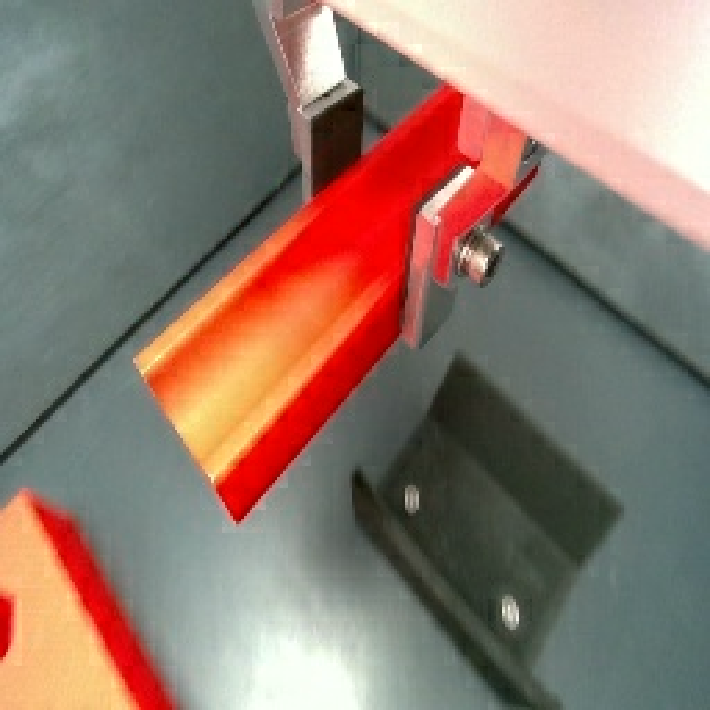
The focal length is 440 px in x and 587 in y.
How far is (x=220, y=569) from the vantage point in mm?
281

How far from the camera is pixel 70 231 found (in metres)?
0.316

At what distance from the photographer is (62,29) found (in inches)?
11.84

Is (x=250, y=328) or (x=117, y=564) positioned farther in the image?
(x=117, y=564)

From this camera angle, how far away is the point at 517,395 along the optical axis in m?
0.317

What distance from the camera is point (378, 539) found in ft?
0.844

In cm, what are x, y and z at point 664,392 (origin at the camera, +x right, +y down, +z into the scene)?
(23.1, 1.9, 31.3)

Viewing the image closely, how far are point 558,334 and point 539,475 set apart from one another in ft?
0.340

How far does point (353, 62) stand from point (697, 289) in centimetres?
32.2

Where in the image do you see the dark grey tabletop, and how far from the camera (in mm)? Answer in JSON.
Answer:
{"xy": [112, 195], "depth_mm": 327}

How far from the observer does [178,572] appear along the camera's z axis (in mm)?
281

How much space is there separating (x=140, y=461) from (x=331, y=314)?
237mm

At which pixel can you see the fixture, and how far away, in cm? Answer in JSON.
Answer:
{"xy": [503, 528], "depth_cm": 27.6}

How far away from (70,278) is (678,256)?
0.443 meters

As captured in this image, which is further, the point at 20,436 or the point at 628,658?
the point at 20,436

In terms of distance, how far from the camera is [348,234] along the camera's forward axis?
5.85 inches

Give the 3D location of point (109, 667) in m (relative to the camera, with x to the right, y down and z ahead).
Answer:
(-0.120, 0.117, 0.218)

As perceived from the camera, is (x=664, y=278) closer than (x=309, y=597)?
No

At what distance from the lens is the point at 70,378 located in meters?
0.326
